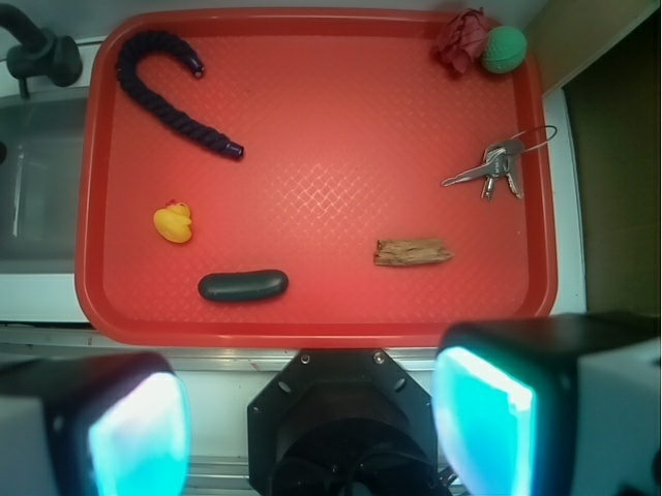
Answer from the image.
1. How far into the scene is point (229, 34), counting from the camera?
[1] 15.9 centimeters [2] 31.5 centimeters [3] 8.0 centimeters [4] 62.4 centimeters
2
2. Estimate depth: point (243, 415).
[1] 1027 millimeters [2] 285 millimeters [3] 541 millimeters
2
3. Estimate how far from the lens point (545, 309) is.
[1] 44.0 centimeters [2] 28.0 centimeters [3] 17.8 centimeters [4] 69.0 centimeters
2
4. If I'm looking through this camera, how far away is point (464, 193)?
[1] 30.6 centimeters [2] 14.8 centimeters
1
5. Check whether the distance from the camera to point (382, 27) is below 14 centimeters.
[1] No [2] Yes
1
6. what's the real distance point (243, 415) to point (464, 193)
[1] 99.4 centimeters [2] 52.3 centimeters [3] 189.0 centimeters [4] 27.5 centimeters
4
